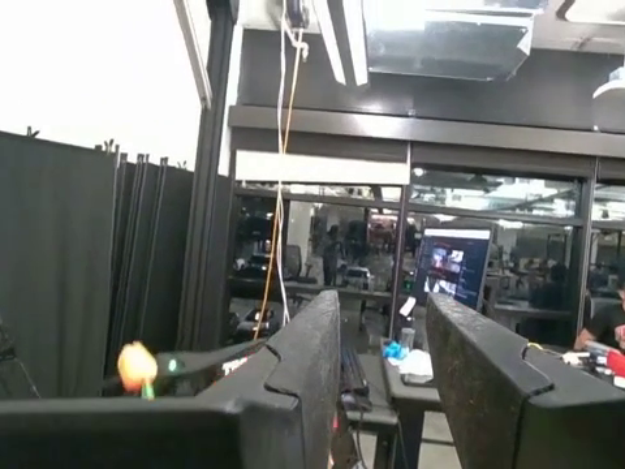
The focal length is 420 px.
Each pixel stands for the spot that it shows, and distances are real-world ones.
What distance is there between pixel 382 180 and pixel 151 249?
78.09 inches

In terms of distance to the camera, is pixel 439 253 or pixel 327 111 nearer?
pixel 439 253

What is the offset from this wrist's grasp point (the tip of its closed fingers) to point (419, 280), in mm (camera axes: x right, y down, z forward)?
(425, 172, 1598)

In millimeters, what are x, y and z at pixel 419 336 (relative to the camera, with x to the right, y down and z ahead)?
(455, 430, 1741)

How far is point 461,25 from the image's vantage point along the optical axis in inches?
104.09

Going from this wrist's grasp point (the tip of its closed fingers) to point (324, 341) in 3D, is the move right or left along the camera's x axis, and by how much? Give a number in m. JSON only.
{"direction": "left", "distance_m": 0.018}

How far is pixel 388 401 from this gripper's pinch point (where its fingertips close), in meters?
1.361

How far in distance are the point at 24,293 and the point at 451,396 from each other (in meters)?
2.611

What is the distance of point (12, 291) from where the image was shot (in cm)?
217.0

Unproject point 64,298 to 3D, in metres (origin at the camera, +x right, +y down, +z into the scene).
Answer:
(-1.372, 0.359, 2.455)

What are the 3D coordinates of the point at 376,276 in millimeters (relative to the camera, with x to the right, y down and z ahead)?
(587, 380, 3758)

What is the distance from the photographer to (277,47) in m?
3.913

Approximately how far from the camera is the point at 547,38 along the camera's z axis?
340.4cm

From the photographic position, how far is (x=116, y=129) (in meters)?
2.732

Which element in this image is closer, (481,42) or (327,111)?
(481,42)

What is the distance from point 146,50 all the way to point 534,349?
331.8 centimetres

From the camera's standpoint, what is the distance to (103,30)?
2580 millimetres

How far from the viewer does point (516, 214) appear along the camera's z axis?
3.610m

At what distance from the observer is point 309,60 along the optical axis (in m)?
3.795

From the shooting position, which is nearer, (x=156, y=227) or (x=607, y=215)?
(x=156, y=227)

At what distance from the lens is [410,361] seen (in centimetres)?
143.8

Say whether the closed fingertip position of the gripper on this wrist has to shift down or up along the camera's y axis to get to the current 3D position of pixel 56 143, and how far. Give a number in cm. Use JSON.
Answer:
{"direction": "up", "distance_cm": 49.4}

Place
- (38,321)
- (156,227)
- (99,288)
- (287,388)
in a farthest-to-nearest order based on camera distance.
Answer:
(156,227) > (99,288) > (38,321) > (287,388)

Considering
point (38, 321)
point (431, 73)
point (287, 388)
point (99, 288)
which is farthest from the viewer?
point (431, 73)

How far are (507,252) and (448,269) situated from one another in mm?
2474

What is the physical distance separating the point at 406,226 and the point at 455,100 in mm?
1166

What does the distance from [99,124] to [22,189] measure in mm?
640
